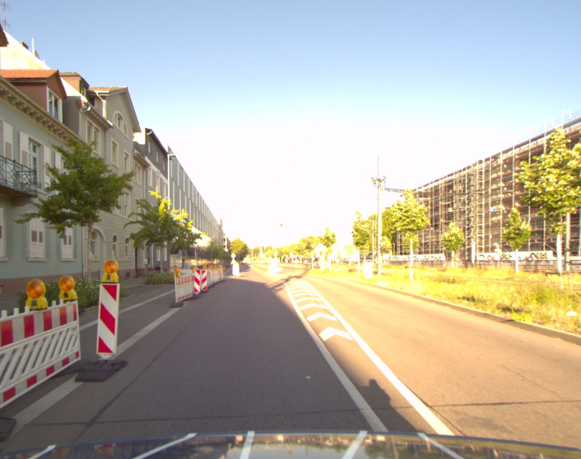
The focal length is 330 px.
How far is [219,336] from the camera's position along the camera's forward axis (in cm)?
717

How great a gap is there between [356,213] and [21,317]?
30685mm

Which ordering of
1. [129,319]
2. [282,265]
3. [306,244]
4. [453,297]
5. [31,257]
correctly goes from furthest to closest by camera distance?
[282,265] > [306,244] > [31,257] > [453,297] > [129,319]

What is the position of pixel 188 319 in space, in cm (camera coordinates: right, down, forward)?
(-304, 266, 934)

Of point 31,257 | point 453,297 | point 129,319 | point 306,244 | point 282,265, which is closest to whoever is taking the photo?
point 129,319

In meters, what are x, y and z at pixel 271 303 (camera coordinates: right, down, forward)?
(-0.78, 2.82, 12.40)

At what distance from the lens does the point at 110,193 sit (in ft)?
39.1

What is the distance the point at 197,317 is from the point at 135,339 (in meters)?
2.84

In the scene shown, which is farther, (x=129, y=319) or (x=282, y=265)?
(x=282, y=265)

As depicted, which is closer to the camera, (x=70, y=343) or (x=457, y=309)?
(x=70, y=343)

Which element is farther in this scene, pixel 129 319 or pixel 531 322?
pixel 129 319

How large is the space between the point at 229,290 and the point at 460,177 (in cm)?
6872

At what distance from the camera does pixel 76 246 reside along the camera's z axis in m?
18.0

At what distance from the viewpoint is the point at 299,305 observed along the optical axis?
38.5 ft

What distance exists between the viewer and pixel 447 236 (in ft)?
145

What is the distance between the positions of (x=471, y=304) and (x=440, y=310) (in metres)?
1.03

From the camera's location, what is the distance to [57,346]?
13.5 ft

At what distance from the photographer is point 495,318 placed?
818 cm

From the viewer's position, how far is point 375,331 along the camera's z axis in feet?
24.1

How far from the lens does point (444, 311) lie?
993cm

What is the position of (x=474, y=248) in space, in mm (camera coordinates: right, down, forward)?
(33684, 3949, 66584)

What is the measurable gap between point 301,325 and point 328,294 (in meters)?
7.24

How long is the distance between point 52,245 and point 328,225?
31.3 metres
